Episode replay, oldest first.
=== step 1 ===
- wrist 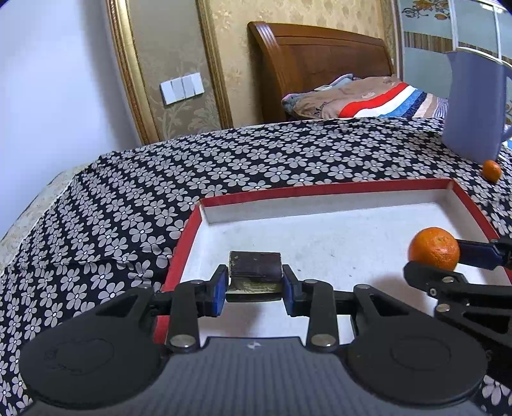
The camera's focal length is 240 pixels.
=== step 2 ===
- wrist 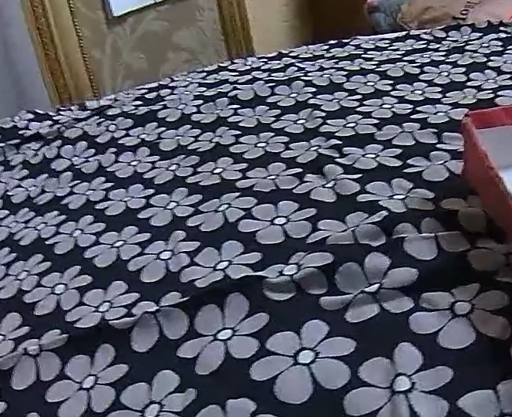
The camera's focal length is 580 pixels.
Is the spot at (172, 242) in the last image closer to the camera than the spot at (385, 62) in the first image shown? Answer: yep
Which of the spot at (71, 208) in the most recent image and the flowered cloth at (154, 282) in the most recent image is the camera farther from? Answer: the spot at (71, 208) in the most recent image
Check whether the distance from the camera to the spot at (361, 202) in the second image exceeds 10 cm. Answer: yep
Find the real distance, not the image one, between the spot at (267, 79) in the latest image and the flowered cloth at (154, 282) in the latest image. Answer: 27.3 cm
